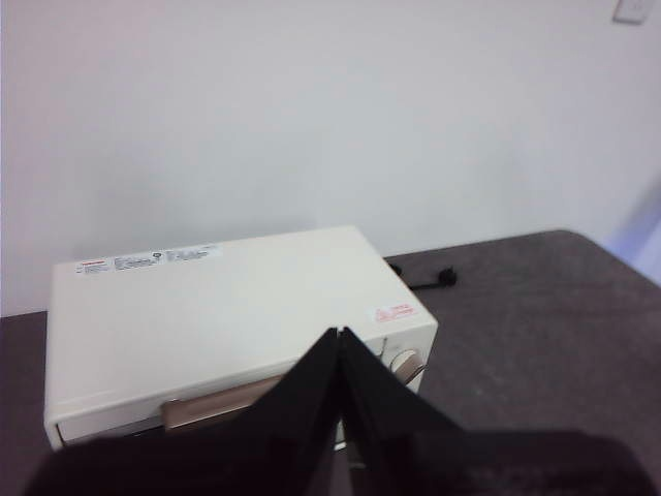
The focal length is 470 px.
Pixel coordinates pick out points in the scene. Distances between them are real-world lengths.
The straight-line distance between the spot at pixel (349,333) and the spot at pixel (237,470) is 3.0 inches.
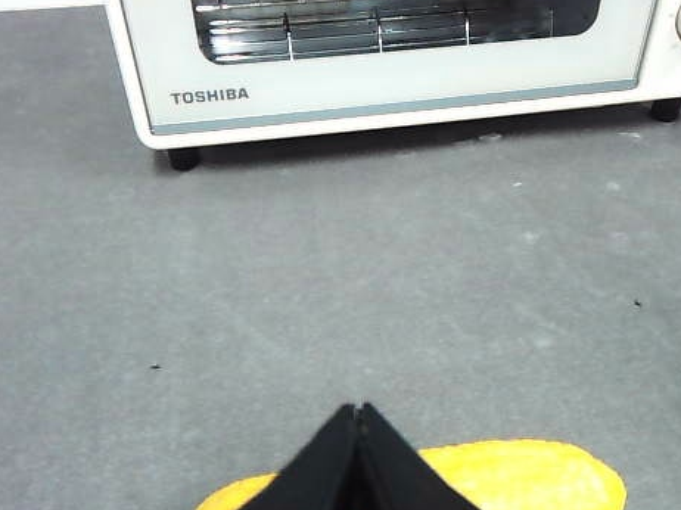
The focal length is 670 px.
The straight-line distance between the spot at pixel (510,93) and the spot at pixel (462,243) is 4.5 inches.
